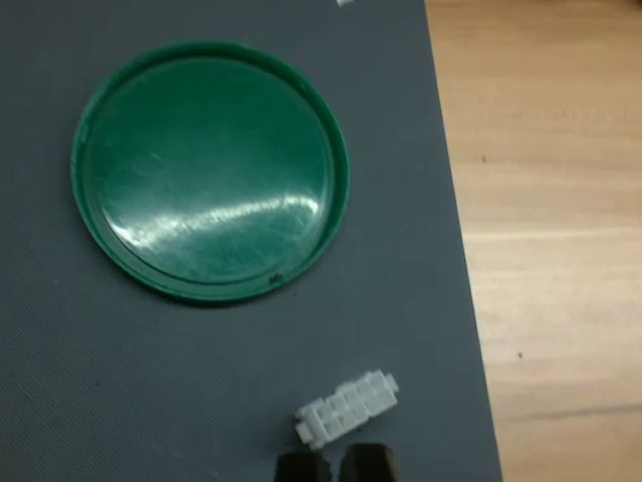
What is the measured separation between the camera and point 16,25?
0.237 metres

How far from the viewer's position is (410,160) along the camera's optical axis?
251 millimetres

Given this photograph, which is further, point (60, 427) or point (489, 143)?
point (489, 143)

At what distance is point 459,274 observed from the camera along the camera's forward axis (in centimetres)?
24.2

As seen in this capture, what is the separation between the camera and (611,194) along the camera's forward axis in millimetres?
264

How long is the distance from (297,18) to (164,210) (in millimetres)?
88

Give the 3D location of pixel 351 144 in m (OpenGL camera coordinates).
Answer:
(0.010, 0.033, -0.248)

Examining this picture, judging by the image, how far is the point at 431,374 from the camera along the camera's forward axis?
0.230 metres

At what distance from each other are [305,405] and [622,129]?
0.514 ft

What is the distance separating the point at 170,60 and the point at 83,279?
0.078m

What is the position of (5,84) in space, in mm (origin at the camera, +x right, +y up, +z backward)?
(-100, 49, -230)

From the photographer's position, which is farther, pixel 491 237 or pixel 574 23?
pixel 574 23

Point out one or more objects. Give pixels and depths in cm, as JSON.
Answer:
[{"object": "terminal", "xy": [348, 406], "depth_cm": 19.7}, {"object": "lid", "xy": [212, 168], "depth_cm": 23.2}]

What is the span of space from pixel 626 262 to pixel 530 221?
36 mm

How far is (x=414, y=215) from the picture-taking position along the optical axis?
9.64 inches

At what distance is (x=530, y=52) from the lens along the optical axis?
0.276 meters

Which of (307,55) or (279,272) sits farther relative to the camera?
(307,55)

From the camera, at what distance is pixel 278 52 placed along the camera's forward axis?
0.254 meters
